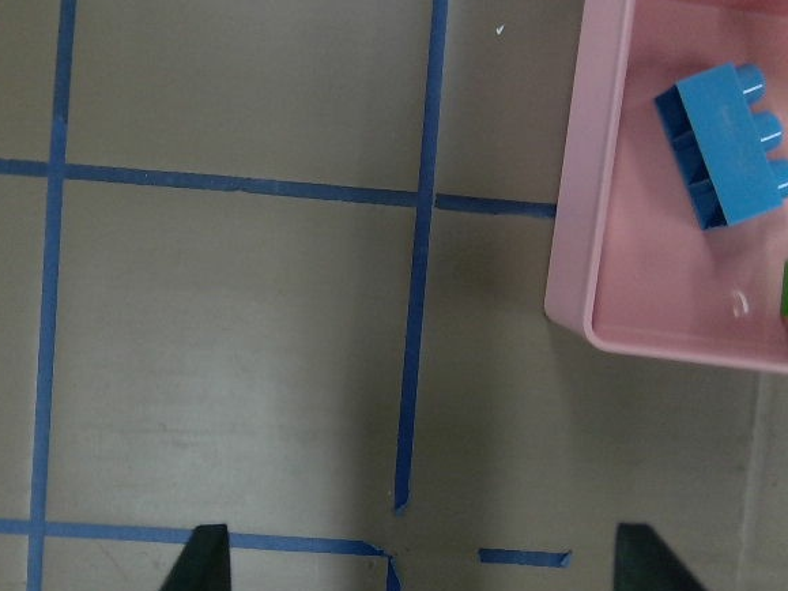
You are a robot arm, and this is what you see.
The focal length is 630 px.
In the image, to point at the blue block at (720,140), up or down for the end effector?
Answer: up
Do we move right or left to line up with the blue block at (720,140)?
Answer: right
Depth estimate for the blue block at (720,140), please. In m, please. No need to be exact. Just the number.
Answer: 0.39
